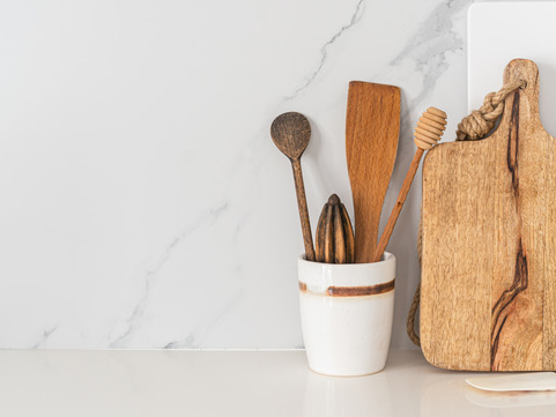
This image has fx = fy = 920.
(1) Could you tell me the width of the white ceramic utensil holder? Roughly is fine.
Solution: 10 centimeters
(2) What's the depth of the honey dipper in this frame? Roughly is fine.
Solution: 105 centimeters
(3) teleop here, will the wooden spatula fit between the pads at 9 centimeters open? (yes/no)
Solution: yes
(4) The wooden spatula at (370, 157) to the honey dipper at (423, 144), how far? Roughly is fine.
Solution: 8 centimeters
